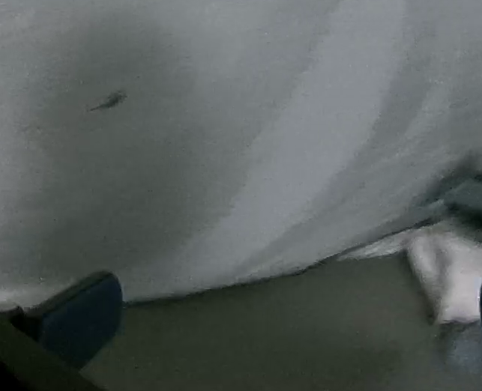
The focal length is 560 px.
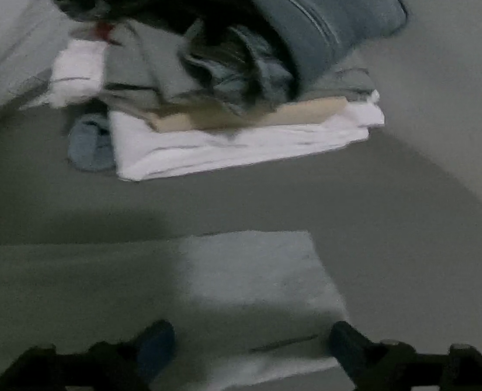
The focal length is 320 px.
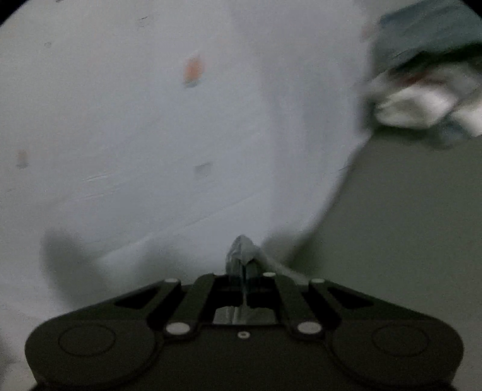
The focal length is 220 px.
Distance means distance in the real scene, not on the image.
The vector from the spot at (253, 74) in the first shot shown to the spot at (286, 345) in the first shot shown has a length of 0.301 m.
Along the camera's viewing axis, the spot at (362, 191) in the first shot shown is 0.662 m out.
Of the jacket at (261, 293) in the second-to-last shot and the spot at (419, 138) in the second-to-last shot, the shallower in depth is the jacket at (261, 293) in the second-to-last shot.
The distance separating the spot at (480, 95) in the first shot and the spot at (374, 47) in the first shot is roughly 0.146 m.
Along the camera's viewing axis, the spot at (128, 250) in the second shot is 0.182 m out.
